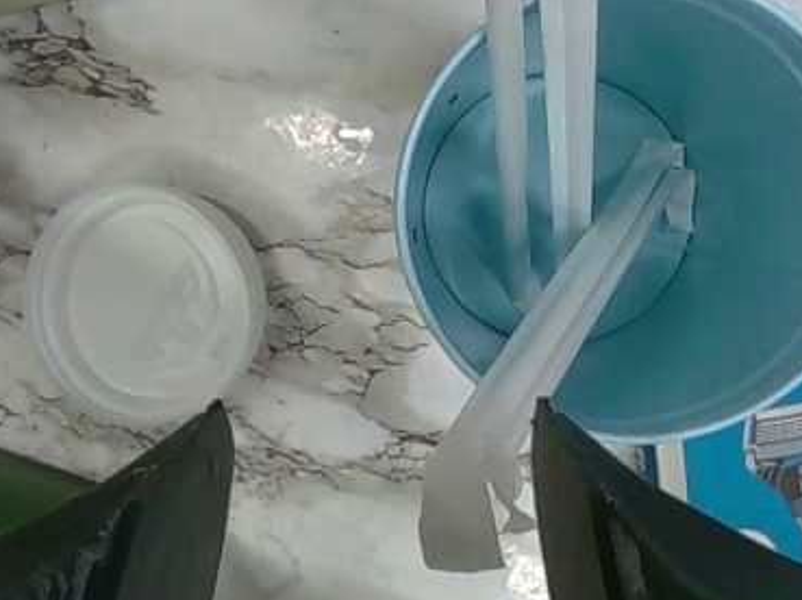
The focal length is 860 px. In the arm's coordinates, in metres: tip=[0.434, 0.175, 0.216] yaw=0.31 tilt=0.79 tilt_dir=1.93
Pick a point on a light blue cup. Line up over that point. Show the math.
Light blue cup: pixel (716, 325)
Where the gripper would land: (423, 321)
Gap right in the picture ≈ 0.090 m
Gap up in the picture ≈ 0.007 m
Picture right, in the arm's axes = (cos(yaw), sin(yaw)) = (cos(0.31), sin(0.31)) = (0.952, 0.305)
Picture up, in the arm's axes = (-sin(yaw), cos(yaw)) = (-0.305, 0.952)
Move = gap right × picture right + gap up × picture up = 0.090 × (0.952, 0.305) + 0.007 × (-0.305, 0.952) = (0.084, 0.034) m
Goal = tip + move = (0.434, 0.175) + (0.084, 0.034) = (0.518, 0.209) m
Distance to move = √(0.084² + 0.034²) = 0.091 m
Lined up before moving (within 0.02 m)? 0.091 ≥ 0.02, so no
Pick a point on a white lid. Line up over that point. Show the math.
White lid: pixel (144, 285)
Where the gripper would land: (423, 321)
Gap right in the picture ≈ -0.107 m
Gap up in the picture ≈ 0.016 m
Picture right, in the arm's axes = (cos(yaw), sin(yaw)) = (cos(0.31), sin(0.31)) = (0.952, 0.305)
Picture up, in the arm's axes = (-sin(yaw), cos(yaw)) = (-0.305, 0.952)
Move = gap right × picture right + gap up × picture up = -0.107 × (0.952, 0.305) + 0.016 × (-0.305, 0.952) = (-0.107, -0.017) m
Goal = tip + move = (0.434, 0.175) + (-0.107, -0.017) = (0.327, 0.158) m
Distance to move = √((-0.107)² + (-0.017)²) = 0.108 m
Lined up before moving (within 0.02 m)? 0.108 ≥ 0.02, so no
